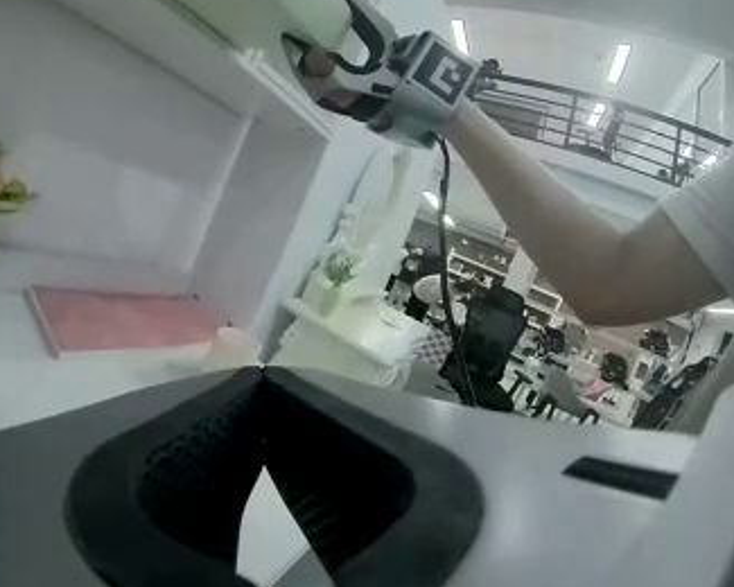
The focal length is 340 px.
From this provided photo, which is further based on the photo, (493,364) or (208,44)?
(493,364)

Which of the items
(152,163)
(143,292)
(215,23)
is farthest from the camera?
(143,292)

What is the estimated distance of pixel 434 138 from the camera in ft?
1.058

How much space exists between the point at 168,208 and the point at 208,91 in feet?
0.912

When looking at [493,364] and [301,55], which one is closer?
[301,55]

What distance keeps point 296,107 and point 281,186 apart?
205 mm

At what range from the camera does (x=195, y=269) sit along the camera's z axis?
0.784 metres

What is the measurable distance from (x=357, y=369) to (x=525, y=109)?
13.583 feet

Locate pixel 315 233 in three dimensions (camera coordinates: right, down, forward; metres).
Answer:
(-0.189, -0.220, 1.261)

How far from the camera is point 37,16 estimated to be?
228mm

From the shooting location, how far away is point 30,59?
0.257 metres

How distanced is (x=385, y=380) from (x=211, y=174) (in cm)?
90.0

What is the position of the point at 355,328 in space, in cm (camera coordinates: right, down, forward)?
(-4.1, 13.3, 134.5)

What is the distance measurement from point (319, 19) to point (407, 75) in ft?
0.379

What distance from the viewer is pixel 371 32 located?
0.970ft

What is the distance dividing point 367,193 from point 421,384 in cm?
182.0

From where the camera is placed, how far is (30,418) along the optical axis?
0.268 m

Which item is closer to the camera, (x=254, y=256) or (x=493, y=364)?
(x=254, y=256)

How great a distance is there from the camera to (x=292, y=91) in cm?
49.8

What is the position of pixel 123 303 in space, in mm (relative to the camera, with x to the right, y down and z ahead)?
(-476, 44, 578)

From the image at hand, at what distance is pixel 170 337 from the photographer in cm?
58.1

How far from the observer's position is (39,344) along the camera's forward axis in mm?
360

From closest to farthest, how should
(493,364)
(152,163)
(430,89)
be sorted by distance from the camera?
(430,89) < (152,163) < (493,364)
